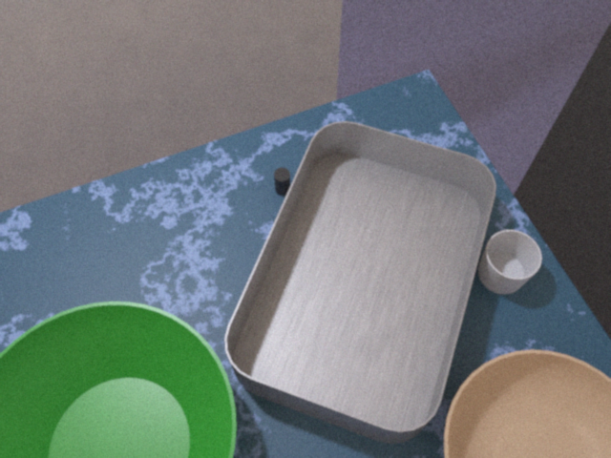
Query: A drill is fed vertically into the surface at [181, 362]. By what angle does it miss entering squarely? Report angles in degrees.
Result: about 56°
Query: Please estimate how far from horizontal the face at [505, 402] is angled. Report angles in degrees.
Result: about 32°
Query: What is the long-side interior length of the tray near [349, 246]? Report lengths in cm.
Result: about 29.5 centimeters
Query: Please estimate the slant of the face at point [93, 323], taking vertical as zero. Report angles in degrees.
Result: about 30°
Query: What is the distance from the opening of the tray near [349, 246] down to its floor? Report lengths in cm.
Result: about 5.9 centimeters
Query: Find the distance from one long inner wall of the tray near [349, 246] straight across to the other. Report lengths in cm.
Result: about 19.6 centimeters
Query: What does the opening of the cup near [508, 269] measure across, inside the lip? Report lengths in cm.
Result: about 5.2 centimeters
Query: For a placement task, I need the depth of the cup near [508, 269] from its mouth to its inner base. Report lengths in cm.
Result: about 4.2 centimeters
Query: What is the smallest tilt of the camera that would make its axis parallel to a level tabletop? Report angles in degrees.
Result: about 62°
